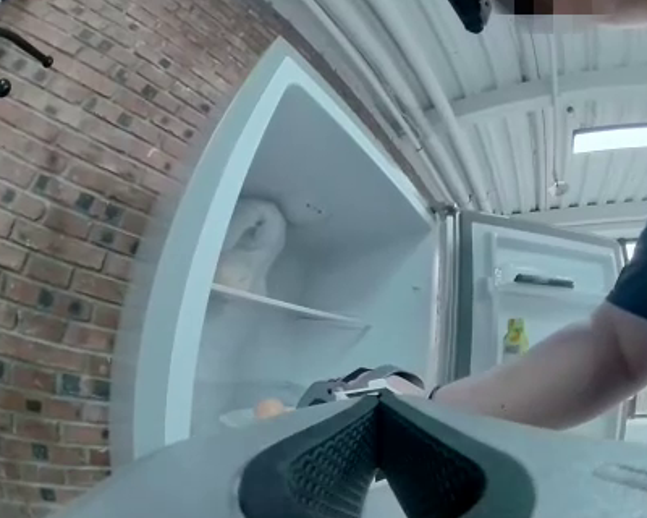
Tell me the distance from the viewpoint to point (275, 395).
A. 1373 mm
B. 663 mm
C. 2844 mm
B
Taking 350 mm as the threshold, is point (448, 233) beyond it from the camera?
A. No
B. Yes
B
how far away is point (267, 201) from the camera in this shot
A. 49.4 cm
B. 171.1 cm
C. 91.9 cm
A
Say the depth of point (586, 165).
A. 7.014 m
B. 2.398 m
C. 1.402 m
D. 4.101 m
C
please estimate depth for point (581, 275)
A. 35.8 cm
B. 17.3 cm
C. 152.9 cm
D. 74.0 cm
A
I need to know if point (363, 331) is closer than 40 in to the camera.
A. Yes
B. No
A
